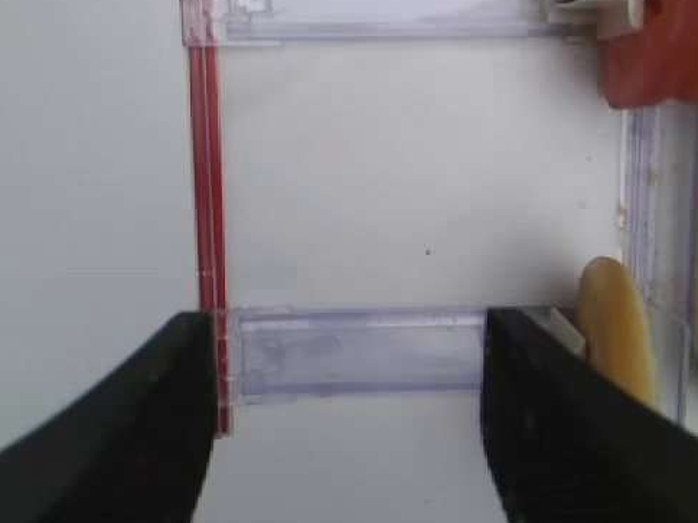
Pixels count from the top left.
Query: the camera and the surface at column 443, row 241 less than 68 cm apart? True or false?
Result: True
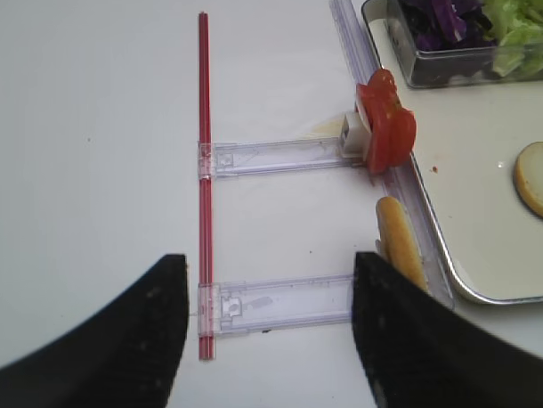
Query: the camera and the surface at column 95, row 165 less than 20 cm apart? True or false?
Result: False
